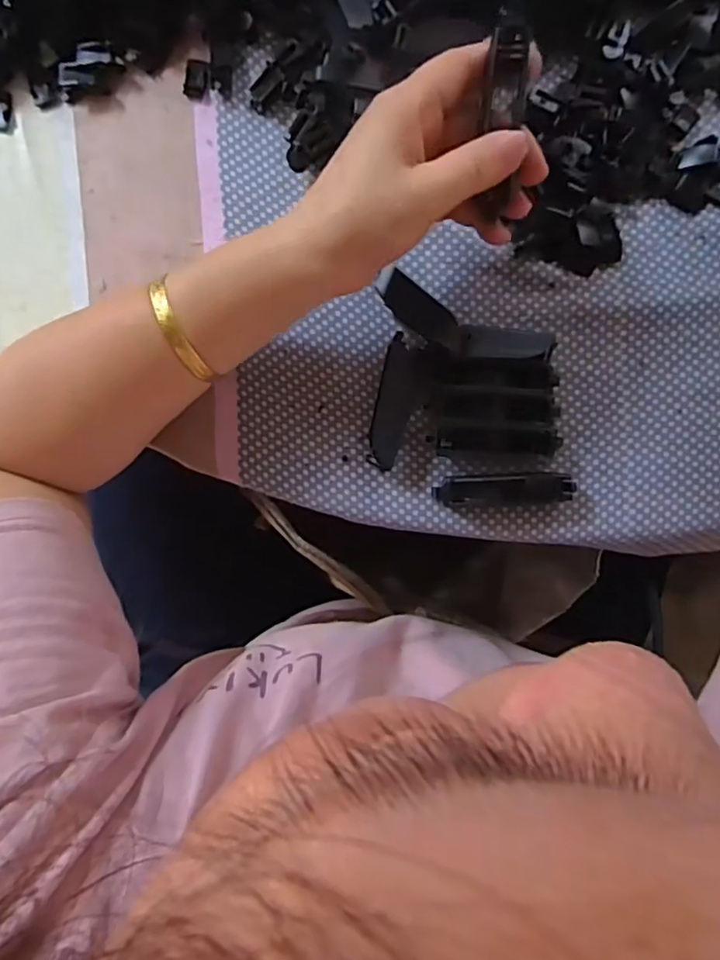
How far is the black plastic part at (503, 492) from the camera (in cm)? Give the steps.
Edges: (432, 494), (576, 486)
Actual span ≈ 8.1 cm
Span in the image = √((576 - 432)² + (494 - 486)²) = 144 px
Focal length ≈ 610 px
Depth = focal length · actual span / span in the image = 610 · 8.1 / 144 = 34.3 cm
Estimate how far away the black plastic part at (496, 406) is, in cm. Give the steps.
Edges: (435, 400), (558, 407)
Actual span ≈ 6.9 cm
Span in the image = √((558 - 435)² + (407 - 400)²) = 123 px
Depth = focal length · actual span / span in the image = 610 · 6.9 / 123 = 34.2 cm
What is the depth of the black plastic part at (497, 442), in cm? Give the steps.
Edges: (434, 437), (561, 441)
Actual span ≈ 7.2 cm
Span in the image = √((561 - 434)² + (441 - 437)²) = 127 px
Depth = focal length · actual span / span in the image = 610 · 7.2 / 127 = 34.6 cm
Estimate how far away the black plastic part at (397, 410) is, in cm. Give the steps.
Edges: (410, 347), (383, 472)
Actual span ≈ 7.2 cm
Span in the image = √((410 - 383)² + (472 - 347)²) = 128 px
Depth = focal length · actual span / span in the image = 610 · 7.2 / 128 = 34.3 cm
